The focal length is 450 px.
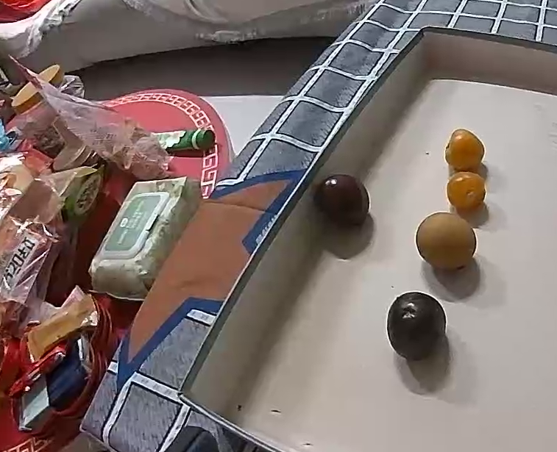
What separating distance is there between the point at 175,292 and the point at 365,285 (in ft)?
0.35

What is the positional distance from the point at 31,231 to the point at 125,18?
1.33m

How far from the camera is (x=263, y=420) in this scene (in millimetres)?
187

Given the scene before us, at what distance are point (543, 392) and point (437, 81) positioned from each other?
233 mm

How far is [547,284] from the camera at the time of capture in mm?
179

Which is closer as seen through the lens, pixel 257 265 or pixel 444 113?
pixel 257 265

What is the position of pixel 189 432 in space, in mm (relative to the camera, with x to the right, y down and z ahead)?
(-24, 48, 102)

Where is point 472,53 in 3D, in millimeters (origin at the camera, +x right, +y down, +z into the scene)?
(130, -130, 291)

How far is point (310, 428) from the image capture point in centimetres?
17.7

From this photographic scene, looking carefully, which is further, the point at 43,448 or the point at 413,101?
the point at 43,448

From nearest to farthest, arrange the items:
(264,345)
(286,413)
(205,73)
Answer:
1. (286,413)
2. (264,345)
3. (205,73)

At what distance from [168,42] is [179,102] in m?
0.89

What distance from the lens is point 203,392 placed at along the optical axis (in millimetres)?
180

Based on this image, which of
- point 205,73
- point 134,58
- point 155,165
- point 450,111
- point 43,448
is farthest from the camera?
point 134,58

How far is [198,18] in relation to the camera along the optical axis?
1392mm

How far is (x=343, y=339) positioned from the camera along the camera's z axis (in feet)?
0.65

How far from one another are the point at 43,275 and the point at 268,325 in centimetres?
40.0

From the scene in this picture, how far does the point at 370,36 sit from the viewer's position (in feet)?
1.22

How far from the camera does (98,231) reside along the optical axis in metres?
0.57

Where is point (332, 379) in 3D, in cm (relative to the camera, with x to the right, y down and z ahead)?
(2.2, 6.6, 18.8)

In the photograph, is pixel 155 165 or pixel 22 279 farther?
pixel 155 165

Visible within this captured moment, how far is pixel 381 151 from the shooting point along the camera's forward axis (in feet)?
0.89

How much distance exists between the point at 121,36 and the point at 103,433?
177.3 centimetres
